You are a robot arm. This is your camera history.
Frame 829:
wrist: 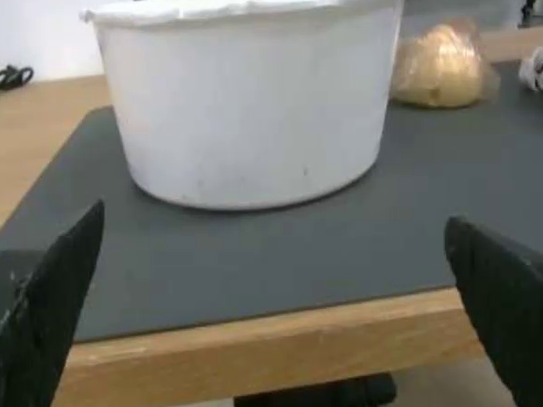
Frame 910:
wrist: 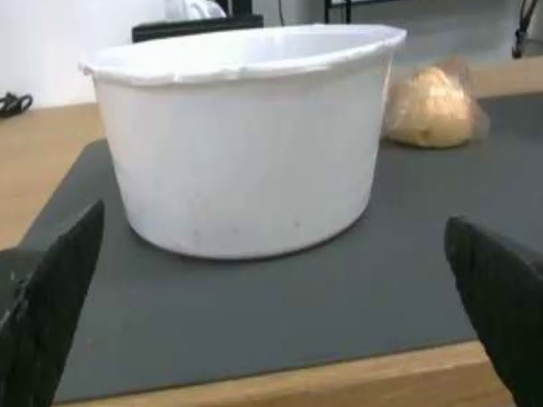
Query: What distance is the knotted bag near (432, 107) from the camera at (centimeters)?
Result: 43.2 cm from the camera.
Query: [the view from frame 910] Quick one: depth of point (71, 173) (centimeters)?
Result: Looks like 43.9 cm.
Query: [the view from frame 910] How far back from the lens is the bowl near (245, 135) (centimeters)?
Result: 24.2 cm or so.
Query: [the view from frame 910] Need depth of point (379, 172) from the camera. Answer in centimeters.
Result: Its depth is about 40.0 cm.
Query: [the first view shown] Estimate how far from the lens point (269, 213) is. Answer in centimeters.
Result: That's 27.4 cm.
